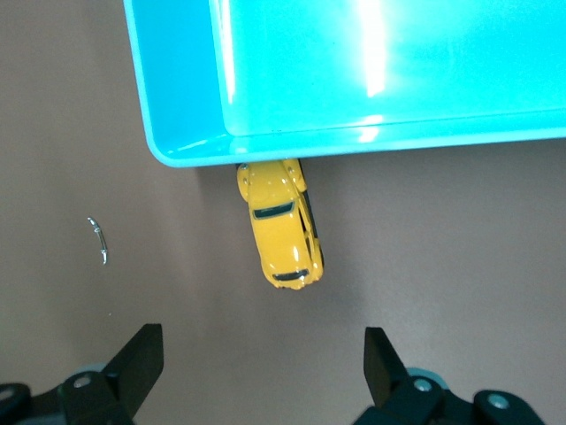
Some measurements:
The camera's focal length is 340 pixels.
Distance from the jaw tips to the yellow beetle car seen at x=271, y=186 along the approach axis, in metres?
0.087m
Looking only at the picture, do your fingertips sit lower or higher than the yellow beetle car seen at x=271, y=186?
lower
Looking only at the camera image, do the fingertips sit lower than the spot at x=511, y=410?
no
